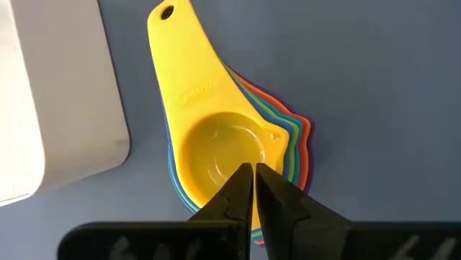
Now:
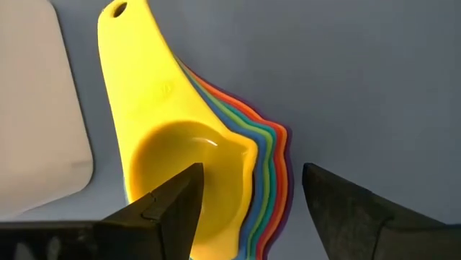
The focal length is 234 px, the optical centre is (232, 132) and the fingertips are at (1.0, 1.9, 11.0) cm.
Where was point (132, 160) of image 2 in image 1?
[181, 143]
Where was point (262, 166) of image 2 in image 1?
[289, 151]
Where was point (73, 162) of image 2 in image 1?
[115, 139]
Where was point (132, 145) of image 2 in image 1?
[182, 130]
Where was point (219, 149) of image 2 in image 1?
[254, 135]
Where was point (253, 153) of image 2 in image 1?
[285, 140]
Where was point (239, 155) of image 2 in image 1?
[272, 141]
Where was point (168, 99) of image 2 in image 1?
[214, 93]
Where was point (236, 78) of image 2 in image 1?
[264, 69]
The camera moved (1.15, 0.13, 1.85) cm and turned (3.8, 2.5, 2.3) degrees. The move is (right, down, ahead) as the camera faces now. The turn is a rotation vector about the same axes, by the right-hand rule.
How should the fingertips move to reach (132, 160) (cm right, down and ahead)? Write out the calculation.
Same point in image 1: (181, 143)
Lens distortion: small
With the camera's turn undone = (181, 143) rotated by (-3.8, -2.5, -2.3) degrees = (171, 161)
Parallax in x = 171 - 132 = 39 px
Pixels from centre = 171 - 232 = -61 px
Depth = (focal length * move right - pixels from centre * move ahead) / parallax = (234 * 1.15 - (-61) * 1.85) / 39 = (269.1 - (-112.85)) / 39 = 381.95 / 39 = 9.8 cm
Right of the camera = (x - centre x) * depth / focal length = (132 - 232) * 9.8 / 234 = -4.2 cm
Down from the camera = (y - centre y) * depth / focal length = (160 - 132) * 9.8 / 234 = 1.2 cm
Offset = (right, down, depth) - fingertips = (-4.2, 1.2, 9.8) - (1.0, 1.9, 11.0) = (-5.2, -0.7, -1.2) cm
If I closed now, would that point be between the fingertips? no
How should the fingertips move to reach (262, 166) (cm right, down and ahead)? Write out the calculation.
Same point in image 1: (289, 151)
Lens distortion: small
With the camera's turn undone = (289, 151) rotated by (-3.8, -2.5, -2.3) degrees = (280, 164)
Parallax in x = 280 - 262 = 18 px
Pixels from centre = 280 - 232 = 48 px
Depth = (focal length * move right - pixels from centre * move ahead) / parallax = (234 * 1.15 - 48 * 1.85) / 18 = (269.1 - 88.8) / 18 = 180.3 / 18 = 10.0 cm
Right of the camera = (x - centre x) * depth / focal length = (262 - 232) * 10.0 / 234 = 1.3 cm
Down from the camera = (y - centre y) * depth / focal length = (166 - 132) * 10.0 / 234 = 1.5 cm
Offset = (right, down, depth) - fingertips = (1.3, 1.5, 10.0) - (1.0, 1.9, 11.0) = (0.3, -0.4, -1.0) cm
If I closed now, would that point be between the fingertips? yes
